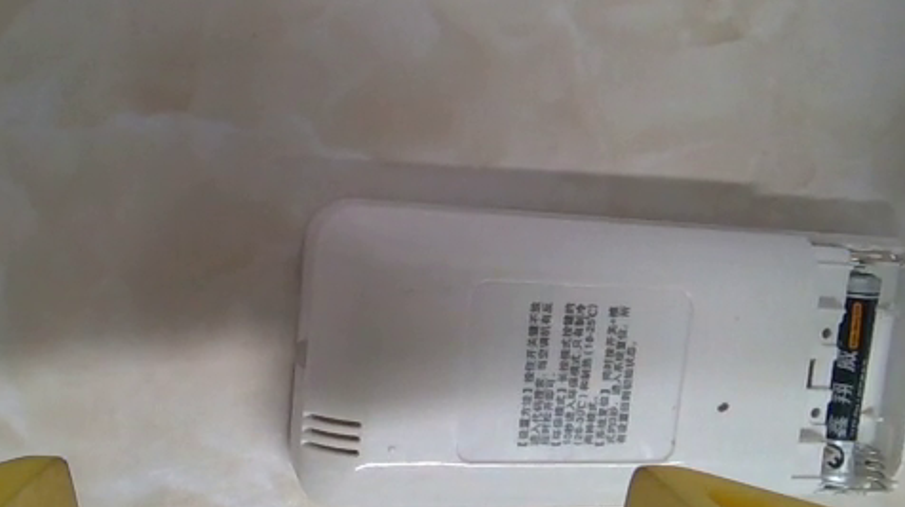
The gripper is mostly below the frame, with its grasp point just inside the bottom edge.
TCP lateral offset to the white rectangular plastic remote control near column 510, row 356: 3 cm to the right
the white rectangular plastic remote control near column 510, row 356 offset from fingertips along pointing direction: 4 cm
